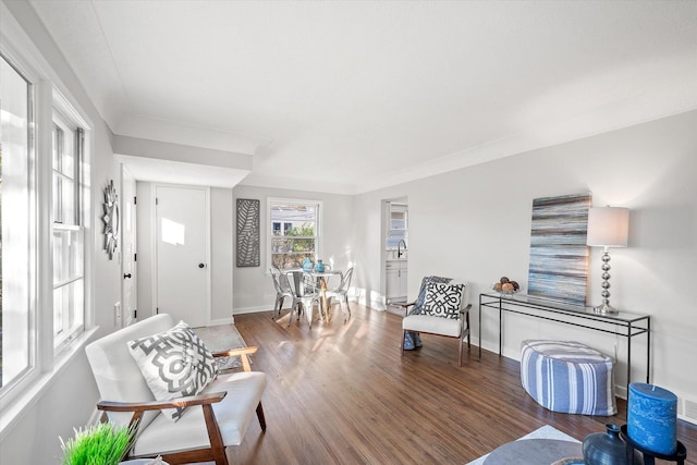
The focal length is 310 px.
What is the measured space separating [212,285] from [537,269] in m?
4.51

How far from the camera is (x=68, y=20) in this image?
5.46 ft

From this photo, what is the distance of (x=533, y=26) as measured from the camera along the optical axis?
1761 millimetres

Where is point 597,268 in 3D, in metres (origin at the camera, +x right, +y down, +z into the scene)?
(2.34, 0.34, 2.95)

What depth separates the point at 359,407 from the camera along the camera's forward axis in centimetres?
257

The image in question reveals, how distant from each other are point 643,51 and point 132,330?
363 centimetres

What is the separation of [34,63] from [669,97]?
4.11 meters

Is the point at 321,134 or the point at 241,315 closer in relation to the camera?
the point at 321,134

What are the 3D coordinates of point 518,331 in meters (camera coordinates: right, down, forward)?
(1.95, 1.13, 3.59)

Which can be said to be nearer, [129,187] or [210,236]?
[129,187]

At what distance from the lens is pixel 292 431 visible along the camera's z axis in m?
2.26

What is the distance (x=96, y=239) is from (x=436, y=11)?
9.25 ft

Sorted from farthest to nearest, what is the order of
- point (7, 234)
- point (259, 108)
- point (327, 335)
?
point (327, 335) > point (259, 108) > point (7, 234)

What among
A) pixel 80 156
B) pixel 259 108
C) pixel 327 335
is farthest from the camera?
pixel 327 335

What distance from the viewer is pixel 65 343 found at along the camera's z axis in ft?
6.48

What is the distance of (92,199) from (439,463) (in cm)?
302

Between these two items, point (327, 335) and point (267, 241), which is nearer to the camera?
point (327, 335)

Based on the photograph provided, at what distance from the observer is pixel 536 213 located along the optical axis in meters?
3.40

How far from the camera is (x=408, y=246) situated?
207 inches

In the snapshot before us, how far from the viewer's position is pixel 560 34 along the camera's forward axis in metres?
1.83

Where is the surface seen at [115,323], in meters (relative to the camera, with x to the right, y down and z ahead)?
(-2.31, 0.91, 3.12)

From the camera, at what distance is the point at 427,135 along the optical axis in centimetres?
361

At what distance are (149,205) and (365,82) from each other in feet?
12.6
